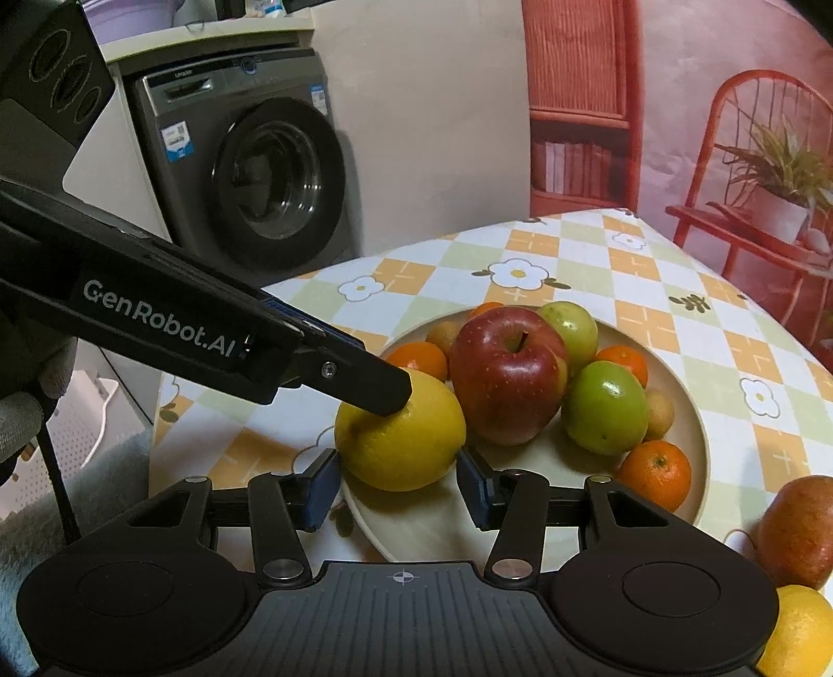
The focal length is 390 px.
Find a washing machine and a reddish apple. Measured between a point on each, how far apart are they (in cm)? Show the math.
Washing machine: pixel (238, 139), depth: about 76.5 cm
Reddish apple: pixel (507, 360), depth: about 17.0 cm
Gap in the image plane: about 69.4 cm
Depth gap = 76.5 - 17.0 = 59.5 cm
Distance = sqrt(gap in the image plane^2 + depth gap^2) = sqrt(69.4^2 + 59.5^2) = 91.4 cm
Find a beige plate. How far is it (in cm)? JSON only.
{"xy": [426, 525], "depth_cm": 17.2}
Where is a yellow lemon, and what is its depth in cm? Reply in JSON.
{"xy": [406, 450], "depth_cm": 14.6}
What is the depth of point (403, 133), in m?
1.043
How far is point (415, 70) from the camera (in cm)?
88.2
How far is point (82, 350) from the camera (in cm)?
59.4
